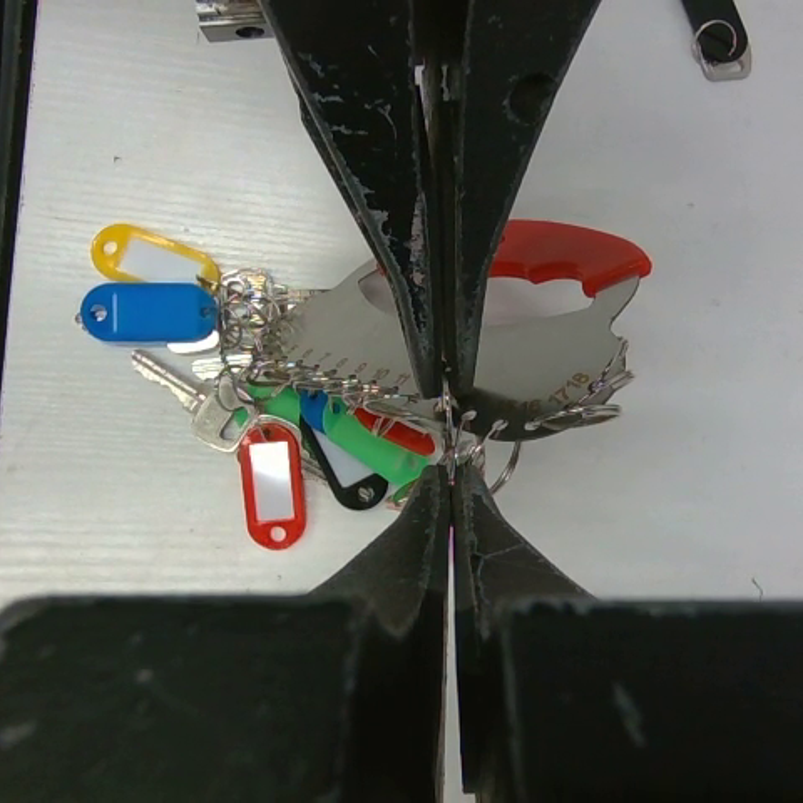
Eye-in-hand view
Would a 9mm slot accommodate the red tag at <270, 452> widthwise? No.
